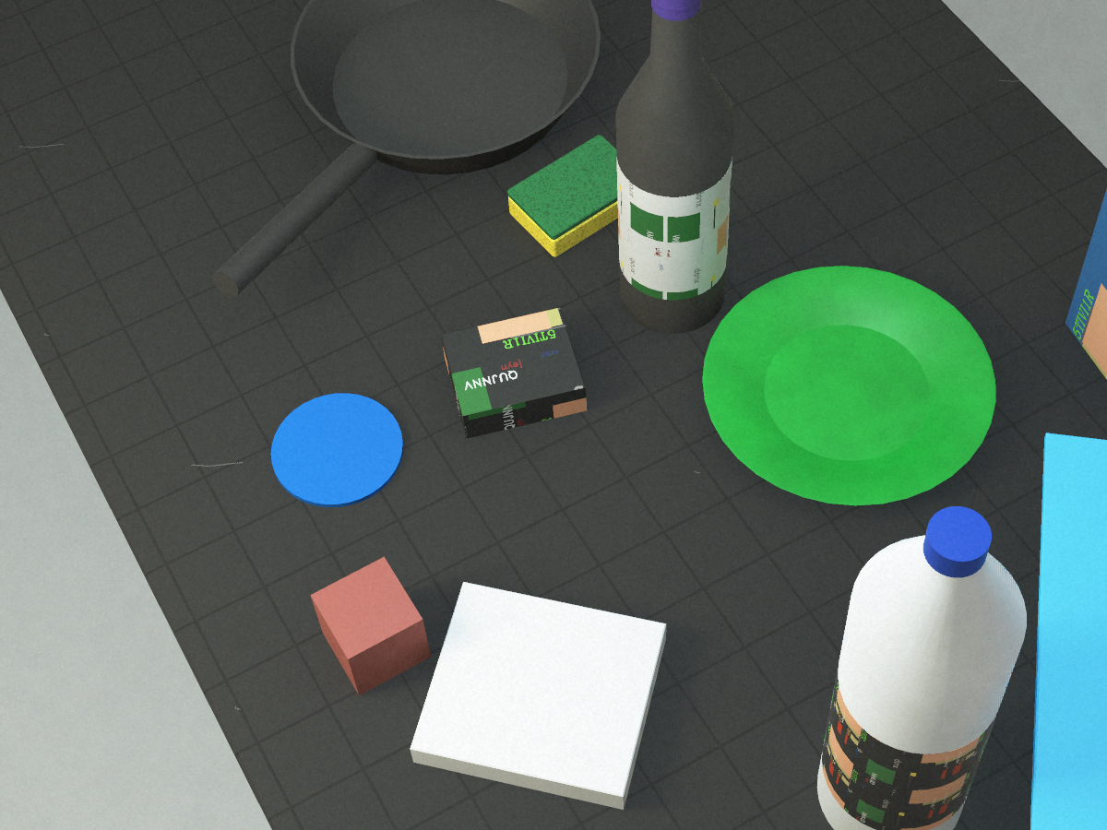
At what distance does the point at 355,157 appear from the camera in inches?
54.26

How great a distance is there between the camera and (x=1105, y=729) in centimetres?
103.5

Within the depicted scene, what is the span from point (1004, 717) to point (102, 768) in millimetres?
1152

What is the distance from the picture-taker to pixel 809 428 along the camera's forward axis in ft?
4.196

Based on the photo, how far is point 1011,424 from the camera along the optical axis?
1.278m

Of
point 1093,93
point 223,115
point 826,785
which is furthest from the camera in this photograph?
point 1093,93

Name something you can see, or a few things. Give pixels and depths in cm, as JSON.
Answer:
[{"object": "box", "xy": [541, 694], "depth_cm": 115.8}, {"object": "sponge", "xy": [568, 196], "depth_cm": 137.3}]

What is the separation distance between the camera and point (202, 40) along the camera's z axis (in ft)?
4.977

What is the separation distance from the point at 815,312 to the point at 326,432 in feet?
1.166

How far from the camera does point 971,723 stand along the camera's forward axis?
96.2 cm

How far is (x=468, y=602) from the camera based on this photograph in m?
1.196

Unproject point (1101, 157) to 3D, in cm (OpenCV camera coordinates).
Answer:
(70.7, -33.3, 241.0)

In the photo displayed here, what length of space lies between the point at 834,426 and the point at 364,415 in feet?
1.065

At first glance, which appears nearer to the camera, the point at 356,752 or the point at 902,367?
the point at 356,752

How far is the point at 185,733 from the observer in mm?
2020

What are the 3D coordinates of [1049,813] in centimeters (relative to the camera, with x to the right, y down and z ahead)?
(26.8, 21.6, 101.0)

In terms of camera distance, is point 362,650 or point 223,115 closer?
point 362,650

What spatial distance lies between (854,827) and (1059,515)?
22.1 cm
